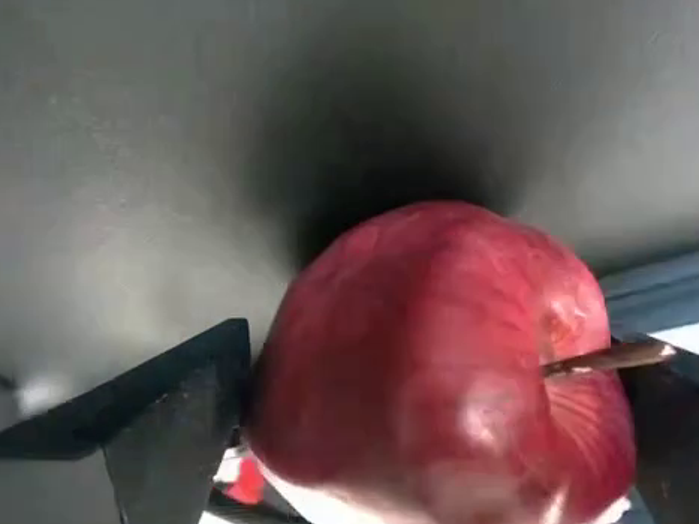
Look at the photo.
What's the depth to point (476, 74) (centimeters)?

8.4 centimeters

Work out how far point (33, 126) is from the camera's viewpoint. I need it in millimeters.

85 millimeters

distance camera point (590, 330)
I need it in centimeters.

8.3 centimeters

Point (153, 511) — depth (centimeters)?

7.1 centimeters

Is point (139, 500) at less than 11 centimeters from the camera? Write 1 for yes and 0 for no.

1

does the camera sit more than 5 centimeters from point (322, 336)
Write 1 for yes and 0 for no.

1

